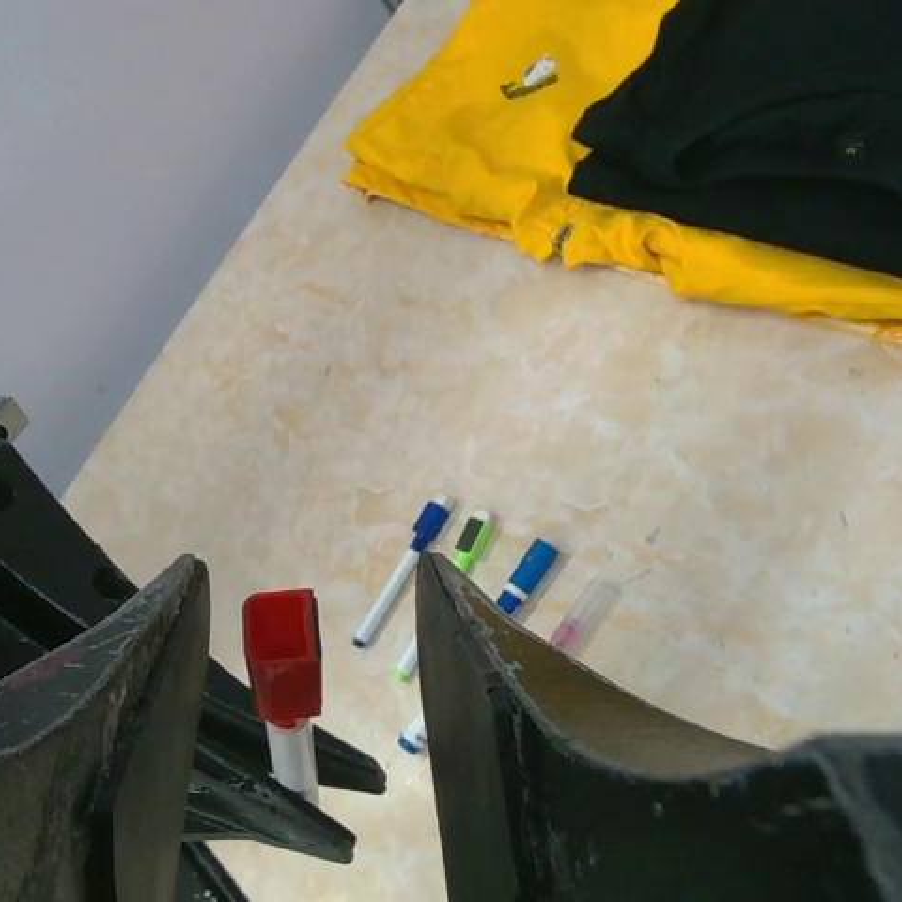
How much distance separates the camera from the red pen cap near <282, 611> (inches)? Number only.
5.7
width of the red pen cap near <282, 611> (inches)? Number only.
0.5
